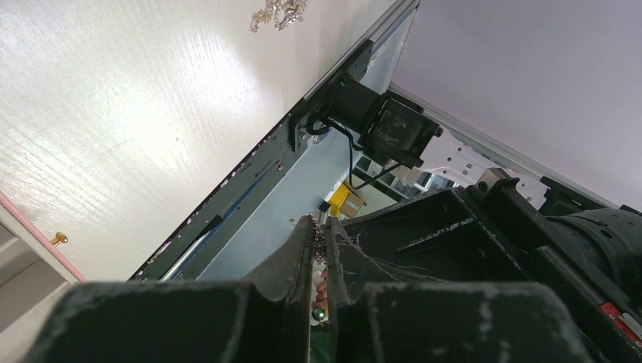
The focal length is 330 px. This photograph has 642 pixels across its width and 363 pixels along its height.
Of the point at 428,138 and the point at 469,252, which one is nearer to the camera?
the point at 469,252

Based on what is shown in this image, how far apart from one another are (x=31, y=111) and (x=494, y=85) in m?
0.721

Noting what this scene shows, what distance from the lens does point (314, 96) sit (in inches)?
16.48

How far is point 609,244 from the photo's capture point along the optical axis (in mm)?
172

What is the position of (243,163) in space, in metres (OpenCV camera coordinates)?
(-0.088, -0.021, 0.360)

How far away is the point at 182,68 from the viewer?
0.211m

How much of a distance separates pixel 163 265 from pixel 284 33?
0.256 meters

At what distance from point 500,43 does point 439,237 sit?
0.581 m

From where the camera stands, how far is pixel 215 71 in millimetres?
239

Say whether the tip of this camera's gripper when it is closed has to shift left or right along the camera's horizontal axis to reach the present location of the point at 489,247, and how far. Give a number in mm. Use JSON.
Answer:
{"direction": "right", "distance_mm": 81}

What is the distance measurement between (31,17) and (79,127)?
0.057m

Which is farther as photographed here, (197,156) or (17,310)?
(197,156)

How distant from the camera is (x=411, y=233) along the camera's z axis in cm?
16.6

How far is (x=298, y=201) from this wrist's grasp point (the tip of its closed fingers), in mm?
527

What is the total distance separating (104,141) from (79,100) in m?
0.032

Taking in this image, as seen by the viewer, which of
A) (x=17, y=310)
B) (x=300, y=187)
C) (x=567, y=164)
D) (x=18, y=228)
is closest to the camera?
(x=18, y=228)

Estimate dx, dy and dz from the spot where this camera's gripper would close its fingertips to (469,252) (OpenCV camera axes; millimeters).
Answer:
(75, 18, 14)

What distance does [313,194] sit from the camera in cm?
76.5

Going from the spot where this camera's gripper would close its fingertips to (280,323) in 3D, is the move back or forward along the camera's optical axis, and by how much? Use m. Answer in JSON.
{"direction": "back", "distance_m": 0.099}

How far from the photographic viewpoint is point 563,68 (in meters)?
0.563

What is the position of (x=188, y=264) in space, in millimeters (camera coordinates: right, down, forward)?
(-153, 93, 368)

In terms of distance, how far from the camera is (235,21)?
0.747 ft

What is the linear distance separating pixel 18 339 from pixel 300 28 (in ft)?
1.057

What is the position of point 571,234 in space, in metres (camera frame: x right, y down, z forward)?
(0.132, 0.028, 0.171)

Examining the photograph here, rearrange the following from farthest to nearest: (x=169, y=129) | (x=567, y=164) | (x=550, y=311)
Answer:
(x=567, y=164) > (x=169, y=129) > (x=550, y=311)

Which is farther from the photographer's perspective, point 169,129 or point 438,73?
point 438,73

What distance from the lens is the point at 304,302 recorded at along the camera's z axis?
72mm
